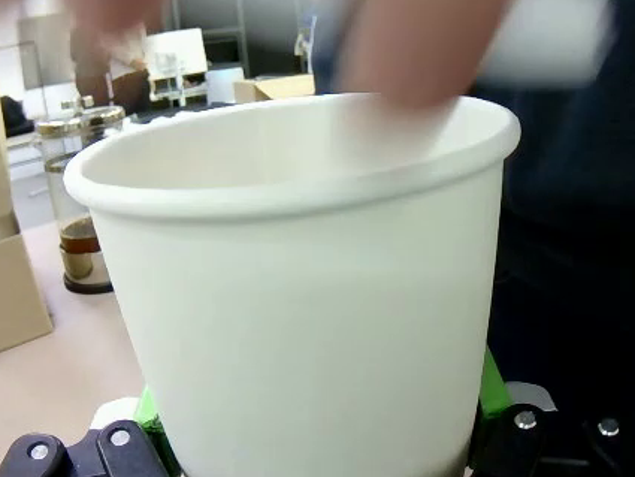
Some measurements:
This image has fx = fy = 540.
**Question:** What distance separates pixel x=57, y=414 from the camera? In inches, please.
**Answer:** 12.7 in.

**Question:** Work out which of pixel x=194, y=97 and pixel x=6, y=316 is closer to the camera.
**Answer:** Pixel x=6, y=316.

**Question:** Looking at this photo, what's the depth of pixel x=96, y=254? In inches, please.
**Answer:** 19.5 in.

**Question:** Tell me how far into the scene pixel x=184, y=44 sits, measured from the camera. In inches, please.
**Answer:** 185.3 in.

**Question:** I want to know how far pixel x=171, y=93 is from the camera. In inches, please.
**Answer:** 183.7 in.

